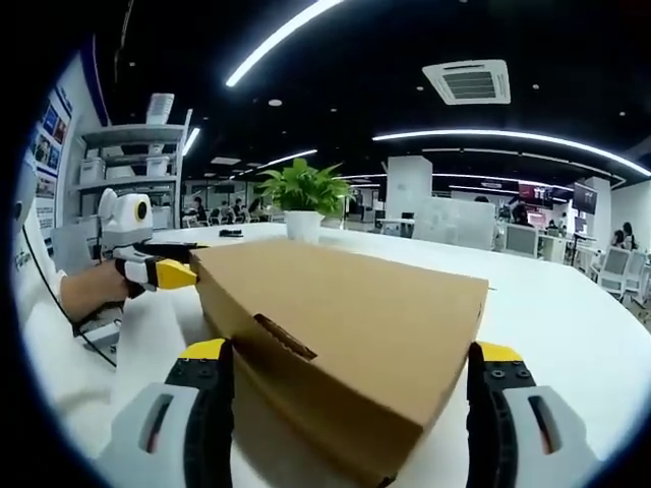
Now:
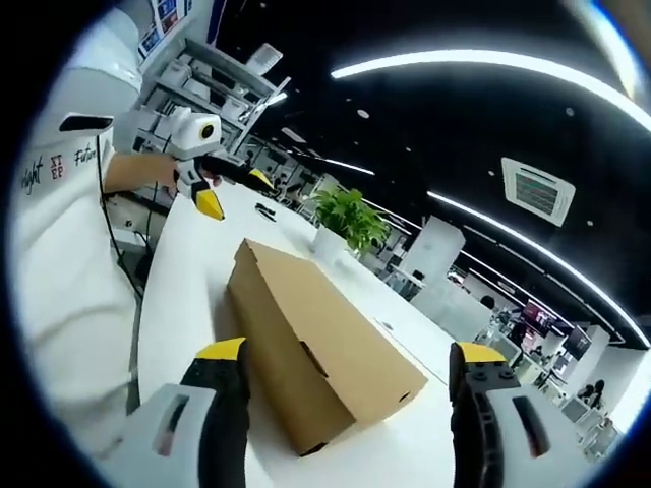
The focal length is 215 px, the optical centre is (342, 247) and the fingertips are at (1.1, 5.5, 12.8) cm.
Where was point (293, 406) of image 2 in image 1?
[327, 439]
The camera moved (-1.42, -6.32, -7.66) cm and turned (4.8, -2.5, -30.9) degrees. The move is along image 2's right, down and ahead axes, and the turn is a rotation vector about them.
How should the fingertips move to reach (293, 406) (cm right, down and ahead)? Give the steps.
Match in image 1: (327, 439)
Lens distortion: too large to triangulate
Estimated depth ≈ 15.2 cm
Right of the camera ≈ -4.4 cm
Down from the camera ≈ 14.4 cm
From the fingertips = (right, down, depth) - fingertips = (-4.4, 14.4, 15.2) - (1.1, 5.5, 12.8) = (-5.5, 8.9, 2.4) cm
Would the fingertips close on that exact spot? no
